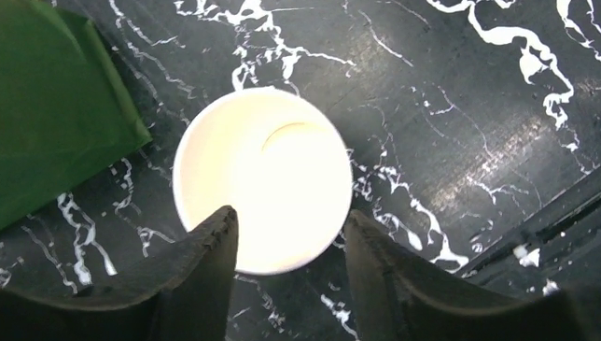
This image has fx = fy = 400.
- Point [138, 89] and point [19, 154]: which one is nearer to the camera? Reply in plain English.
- Of point [138, 89] and point [19, 154], the one in front from the camera's view is point [19, 154].
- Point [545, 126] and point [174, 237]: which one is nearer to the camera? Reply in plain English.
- Of point [545, 126] and point [174, 237], the one in front from the camera's view is point [545, 126].
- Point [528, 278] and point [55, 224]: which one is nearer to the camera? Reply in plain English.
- Of point [528, 278] and point [55, 224], the one in front from the camera's view is point [528, 278].
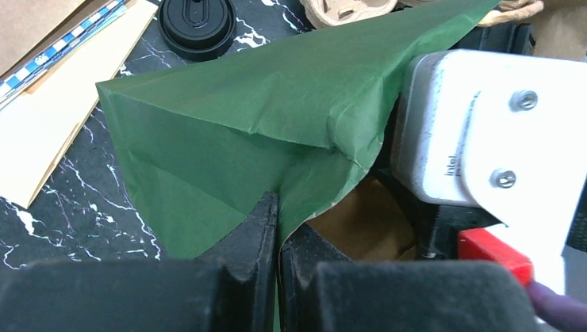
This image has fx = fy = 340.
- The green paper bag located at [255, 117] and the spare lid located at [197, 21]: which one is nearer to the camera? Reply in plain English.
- Of the green paper bag located at [255, 117] and the spare lid located at [197, 21], the one in front from the camera's view is the green paper bag.
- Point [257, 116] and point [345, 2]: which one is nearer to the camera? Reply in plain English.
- Of point [257, 116] and point [345, 2], the one in front from the camera's view is point [257, 116].
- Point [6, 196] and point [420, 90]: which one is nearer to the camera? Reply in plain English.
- Of point [6, 196] and point [420, 90], the one in front from the camera's view is point [420, 90].
